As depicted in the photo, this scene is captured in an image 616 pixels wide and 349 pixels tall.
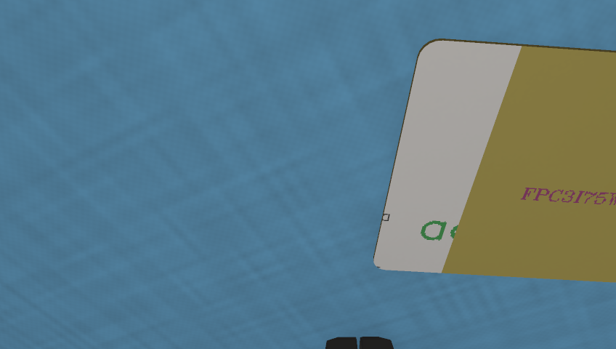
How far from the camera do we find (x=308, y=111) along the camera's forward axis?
0.086 meters

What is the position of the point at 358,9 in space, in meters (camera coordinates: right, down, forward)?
(0.008, -0.025, 0.075)

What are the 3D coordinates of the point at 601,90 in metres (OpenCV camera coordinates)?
(0.049, -0.014, 0.082)

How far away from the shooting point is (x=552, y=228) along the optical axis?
0.333 feet

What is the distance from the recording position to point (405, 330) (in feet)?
0.412

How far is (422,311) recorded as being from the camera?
0.121 metres

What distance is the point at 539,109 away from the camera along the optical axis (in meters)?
0.084

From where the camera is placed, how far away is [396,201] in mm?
98

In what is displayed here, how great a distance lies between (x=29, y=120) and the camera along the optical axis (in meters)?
0.088

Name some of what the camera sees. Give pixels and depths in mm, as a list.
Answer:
- card [505, 164]: 92 mm

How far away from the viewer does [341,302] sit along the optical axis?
0.119 m
